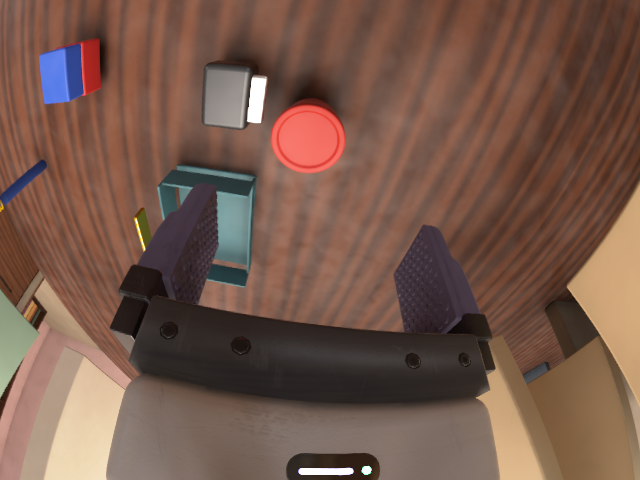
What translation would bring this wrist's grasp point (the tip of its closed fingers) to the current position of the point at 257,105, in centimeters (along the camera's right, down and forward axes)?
(-5.2, -11.3, 8.3)

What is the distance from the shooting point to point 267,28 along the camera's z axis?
0.199 meters

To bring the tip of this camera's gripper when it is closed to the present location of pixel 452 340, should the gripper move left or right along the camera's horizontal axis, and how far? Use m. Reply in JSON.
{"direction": "right", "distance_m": 0.041}

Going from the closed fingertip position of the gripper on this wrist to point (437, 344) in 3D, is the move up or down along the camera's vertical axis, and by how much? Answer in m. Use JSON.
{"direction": "down", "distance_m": 0.032}

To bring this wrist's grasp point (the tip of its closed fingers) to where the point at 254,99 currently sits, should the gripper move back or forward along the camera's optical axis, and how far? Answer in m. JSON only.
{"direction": "forward", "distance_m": 0.080}

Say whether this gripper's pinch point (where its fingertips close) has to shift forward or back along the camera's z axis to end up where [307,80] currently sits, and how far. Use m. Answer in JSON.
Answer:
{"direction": "forward", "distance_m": 0.103}

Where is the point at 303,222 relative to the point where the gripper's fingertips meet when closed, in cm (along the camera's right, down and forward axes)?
(-1.9, -2.0, 21.9)

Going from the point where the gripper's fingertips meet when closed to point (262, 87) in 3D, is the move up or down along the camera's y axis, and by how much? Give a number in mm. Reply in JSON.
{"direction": "up", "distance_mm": 125}

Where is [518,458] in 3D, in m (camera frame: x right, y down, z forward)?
(0.176, 0.194, 0.145)

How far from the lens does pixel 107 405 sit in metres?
0.334

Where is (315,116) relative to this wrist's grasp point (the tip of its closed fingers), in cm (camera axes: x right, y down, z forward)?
(-0.2, -9.9, 8.2)

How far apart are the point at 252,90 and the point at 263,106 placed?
0.057 ft

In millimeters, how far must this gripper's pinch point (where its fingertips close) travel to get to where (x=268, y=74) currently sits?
190

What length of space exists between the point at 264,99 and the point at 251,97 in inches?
0.45

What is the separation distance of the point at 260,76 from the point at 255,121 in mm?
41

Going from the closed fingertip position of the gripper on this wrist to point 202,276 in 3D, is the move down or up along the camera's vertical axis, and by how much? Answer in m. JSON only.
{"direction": "down", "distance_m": 0.018}

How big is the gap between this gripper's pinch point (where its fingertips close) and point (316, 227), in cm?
22.4

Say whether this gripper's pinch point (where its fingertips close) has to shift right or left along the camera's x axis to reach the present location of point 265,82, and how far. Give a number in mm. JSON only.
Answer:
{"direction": "left", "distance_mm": 43}

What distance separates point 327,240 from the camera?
0.369m

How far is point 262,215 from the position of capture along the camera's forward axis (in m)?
0.345
